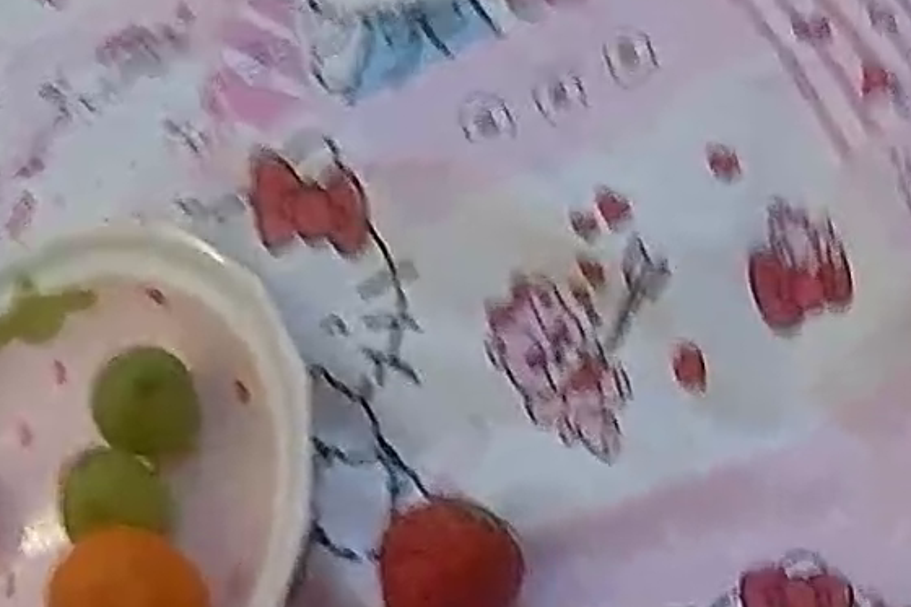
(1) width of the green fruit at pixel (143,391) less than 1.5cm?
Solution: Nope.
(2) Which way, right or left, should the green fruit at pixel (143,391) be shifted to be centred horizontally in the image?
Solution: Right.
